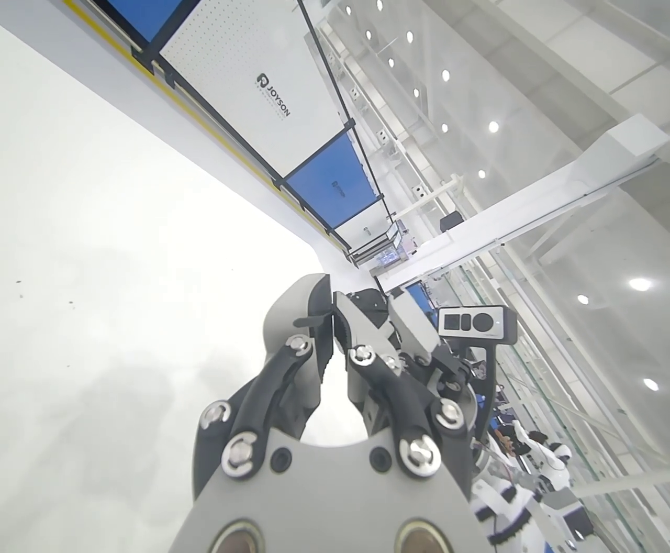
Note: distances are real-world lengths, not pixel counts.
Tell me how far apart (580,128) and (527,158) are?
0.72 metres

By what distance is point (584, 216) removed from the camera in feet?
9.22

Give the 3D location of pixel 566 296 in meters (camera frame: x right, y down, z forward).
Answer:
(3.699, 0.093, 3.622)

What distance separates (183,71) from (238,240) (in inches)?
70.25

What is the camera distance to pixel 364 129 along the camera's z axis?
4691mm

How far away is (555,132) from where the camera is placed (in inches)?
100.64

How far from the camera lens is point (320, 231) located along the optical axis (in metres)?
3.31

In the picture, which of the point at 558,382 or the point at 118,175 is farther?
the point at 558,382

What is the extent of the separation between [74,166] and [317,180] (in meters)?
2.61

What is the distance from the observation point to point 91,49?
3.464ft

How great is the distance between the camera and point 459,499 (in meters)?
0.05

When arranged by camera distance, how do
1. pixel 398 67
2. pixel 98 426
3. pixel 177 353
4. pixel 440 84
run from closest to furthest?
1. pixel 98 426
2. pixel 177 353
3. pixel 440 84
4. pixel 398 67

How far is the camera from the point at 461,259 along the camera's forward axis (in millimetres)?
3336

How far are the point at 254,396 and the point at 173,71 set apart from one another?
2141 mm

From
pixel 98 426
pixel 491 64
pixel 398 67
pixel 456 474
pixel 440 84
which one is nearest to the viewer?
pixel 456 474

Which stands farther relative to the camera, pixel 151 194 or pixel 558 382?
pixel 558 382

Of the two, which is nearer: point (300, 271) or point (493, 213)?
point (300, 271)

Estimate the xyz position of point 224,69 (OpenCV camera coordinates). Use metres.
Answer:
(-0.671, -1.420, 1.495)

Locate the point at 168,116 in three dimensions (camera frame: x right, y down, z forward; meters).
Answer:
(-0.946, -1.025, 1.376)

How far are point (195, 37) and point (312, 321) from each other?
2.06m

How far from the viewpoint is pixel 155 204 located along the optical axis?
300mm

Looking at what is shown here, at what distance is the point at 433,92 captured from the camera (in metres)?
3.94

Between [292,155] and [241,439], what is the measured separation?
2.54m
